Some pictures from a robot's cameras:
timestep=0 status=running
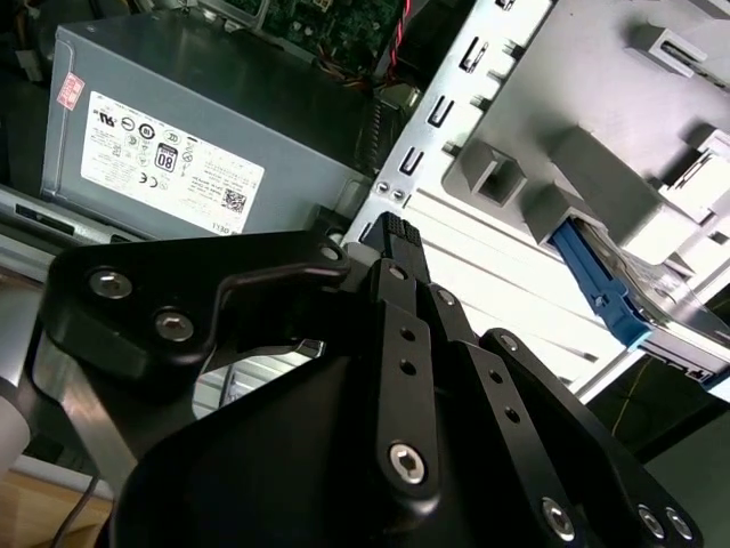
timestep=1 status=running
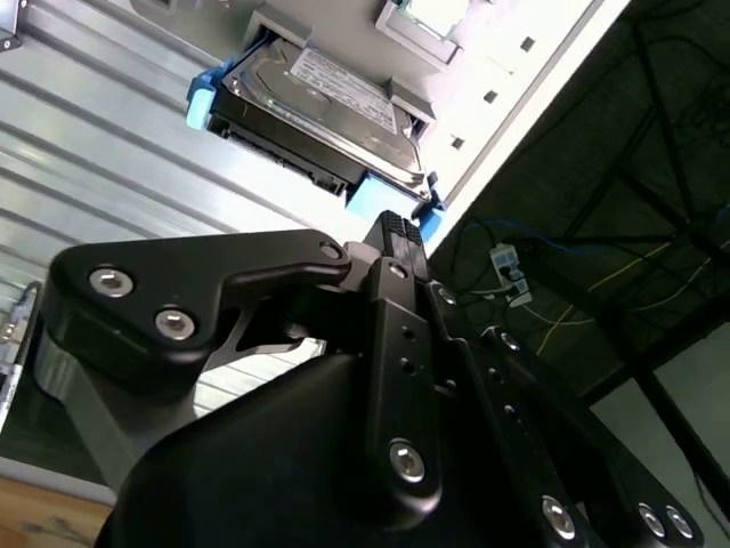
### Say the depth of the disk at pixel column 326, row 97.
Roughly 21.7 cm.

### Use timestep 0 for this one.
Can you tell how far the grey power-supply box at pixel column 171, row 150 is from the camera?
Roughly 19.9 cm.

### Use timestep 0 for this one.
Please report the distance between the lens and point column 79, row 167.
Depth: 20.5 cm.

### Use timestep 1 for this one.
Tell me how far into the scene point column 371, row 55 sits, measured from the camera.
29.9 cm.

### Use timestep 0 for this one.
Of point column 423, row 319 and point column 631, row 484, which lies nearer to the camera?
That's point column 631, row 484.

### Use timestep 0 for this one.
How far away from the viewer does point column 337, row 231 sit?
About 20.4 cm.

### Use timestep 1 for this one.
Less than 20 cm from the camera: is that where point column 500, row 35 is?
no

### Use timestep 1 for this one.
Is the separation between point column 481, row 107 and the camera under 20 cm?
no

